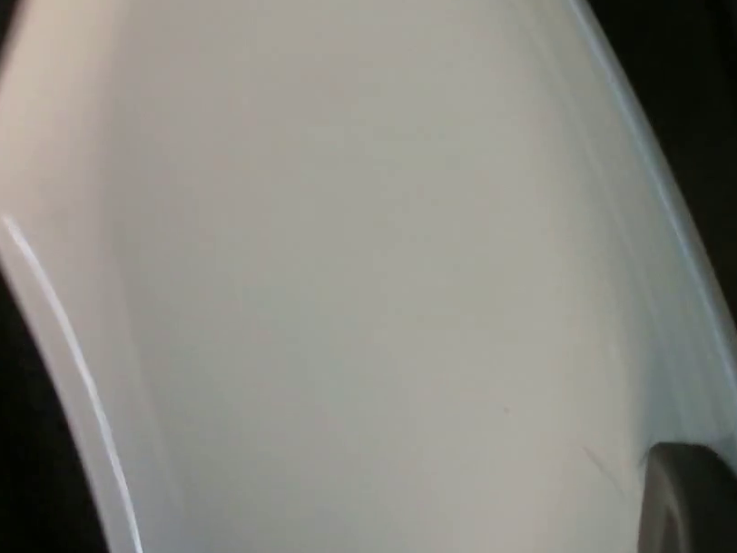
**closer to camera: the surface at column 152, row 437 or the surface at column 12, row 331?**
surface at column 152, row 437

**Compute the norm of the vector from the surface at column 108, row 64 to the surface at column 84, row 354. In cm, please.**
9

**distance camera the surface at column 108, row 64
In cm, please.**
24

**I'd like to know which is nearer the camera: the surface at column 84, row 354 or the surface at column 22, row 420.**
surface at column 84, row 354

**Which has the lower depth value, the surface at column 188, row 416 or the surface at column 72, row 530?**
surface at column 188, row 416

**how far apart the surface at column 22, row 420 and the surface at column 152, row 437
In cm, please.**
9

